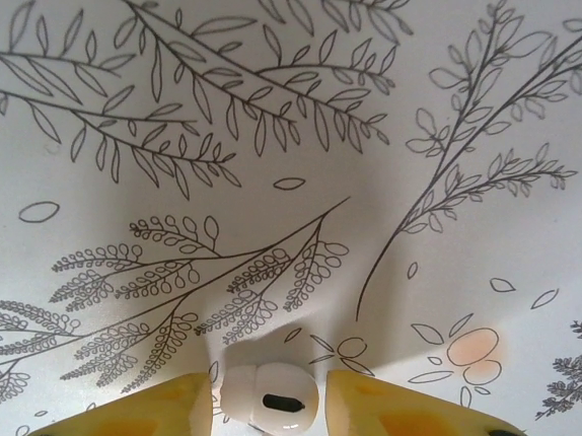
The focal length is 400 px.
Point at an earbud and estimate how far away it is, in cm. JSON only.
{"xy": [272, 396], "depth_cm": 9.0}
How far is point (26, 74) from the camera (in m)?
0.064
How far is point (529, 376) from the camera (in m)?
0.102
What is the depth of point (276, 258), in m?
0.082
